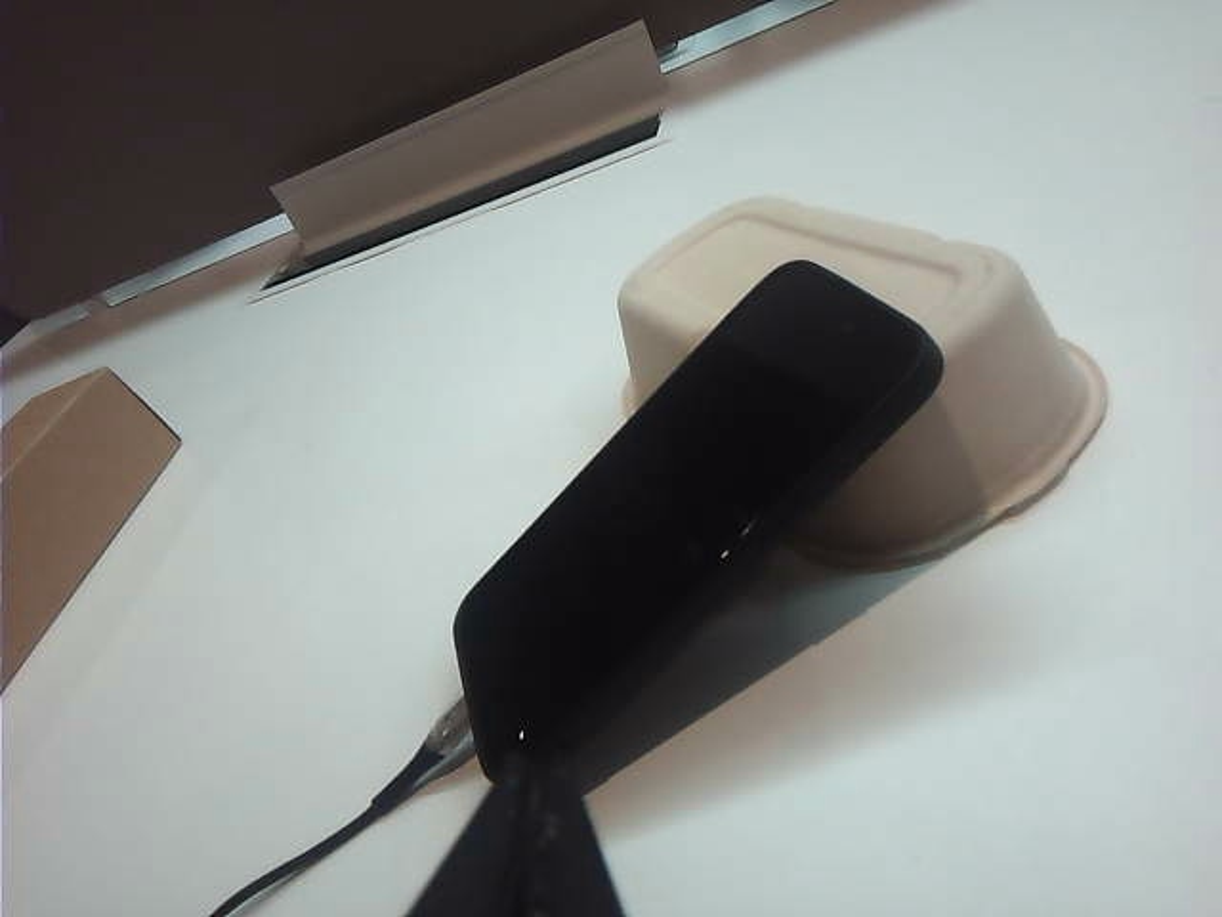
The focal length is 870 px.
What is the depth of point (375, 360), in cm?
54.0
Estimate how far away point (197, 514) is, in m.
0.481
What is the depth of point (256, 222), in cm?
85.1
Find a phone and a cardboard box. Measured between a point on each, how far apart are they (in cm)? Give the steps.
Phone: at (812, 371), depth ≈ 23.1 cm
Cardboard box: at (86, 447), depth ≈ 50.4 cm
Offset in the image plane ≈ 36.0 cm
Depth offset = 50.4 - 23.1 = 27.3 cm
Total distance = √(offset in the image plane² + depth offset²) = √(36.0² + 27.3²) = 45.2 cm
